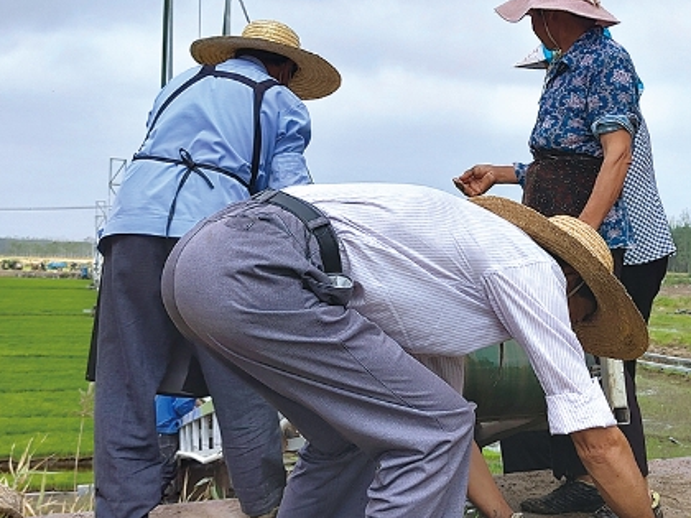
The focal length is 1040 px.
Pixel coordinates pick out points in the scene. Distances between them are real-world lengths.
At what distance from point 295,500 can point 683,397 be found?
28.0ft

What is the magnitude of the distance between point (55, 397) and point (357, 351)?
14.4 meters

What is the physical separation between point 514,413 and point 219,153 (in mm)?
1266

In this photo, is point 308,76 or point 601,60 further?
point 308,76

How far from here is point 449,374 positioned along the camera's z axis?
2.79 meters

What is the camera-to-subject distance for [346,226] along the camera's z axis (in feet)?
8.13

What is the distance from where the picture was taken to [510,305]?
7.68ft

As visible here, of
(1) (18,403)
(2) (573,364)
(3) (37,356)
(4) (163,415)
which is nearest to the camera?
(2) (573,364)

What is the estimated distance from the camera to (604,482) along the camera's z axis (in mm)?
2302

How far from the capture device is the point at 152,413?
11.0ft

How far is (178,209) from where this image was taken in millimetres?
3304

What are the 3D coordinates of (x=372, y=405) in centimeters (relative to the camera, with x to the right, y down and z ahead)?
(7, 34, 244)

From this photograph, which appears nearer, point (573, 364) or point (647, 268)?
point (573, 364)

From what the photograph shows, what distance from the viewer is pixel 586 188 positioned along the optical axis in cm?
338

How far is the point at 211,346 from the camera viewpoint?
252 cm

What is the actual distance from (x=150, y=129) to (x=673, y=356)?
12.4 metres

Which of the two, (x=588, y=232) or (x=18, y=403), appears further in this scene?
(x=18, y=403)

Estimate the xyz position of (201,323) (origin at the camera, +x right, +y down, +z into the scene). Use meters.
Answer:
(-0.33, 0.15, 2.43)

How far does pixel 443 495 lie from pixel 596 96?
4.82 ft

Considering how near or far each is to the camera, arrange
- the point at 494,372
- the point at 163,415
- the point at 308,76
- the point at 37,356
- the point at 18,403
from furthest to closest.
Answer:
the point at 37,356 > the point at 18,403 > the point at 163,415 > the point at 308,76 > the point at 494,372

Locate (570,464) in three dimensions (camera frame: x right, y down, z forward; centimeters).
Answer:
(79, 73, 361)

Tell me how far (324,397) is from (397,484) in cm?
27

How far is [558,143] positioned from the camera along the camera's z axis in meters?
3.39
